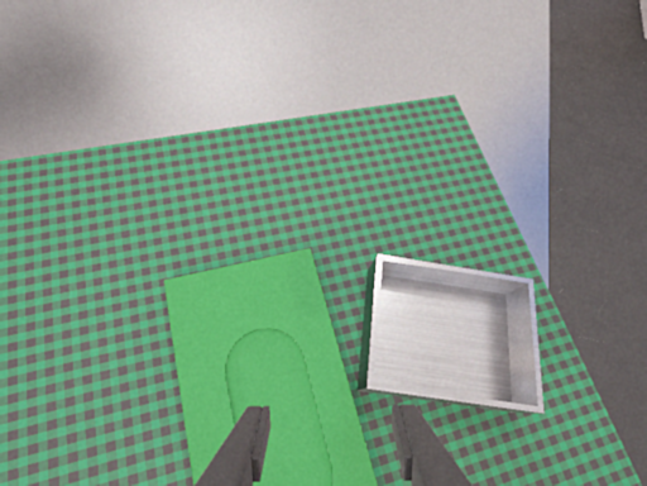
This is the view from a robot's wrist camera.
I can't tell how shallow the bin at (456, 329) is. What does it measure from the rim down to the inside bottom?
2.7cm
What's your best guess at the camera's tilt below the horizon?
67°
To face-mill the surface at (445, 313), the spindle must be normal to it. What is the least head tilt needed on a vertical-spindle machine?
0°
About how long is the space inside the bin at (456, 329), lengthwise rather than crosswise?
9.4cm
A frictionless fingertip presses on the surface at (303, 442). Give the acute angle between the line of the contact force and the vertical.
0°
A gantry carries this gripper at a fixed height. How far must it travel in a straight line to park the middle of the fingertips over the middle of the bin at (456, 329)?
9.6cm
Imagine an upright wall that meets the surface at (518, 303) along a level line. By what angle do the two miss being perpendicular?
90°
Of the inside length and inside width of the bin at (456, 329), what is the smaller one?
7.2cm
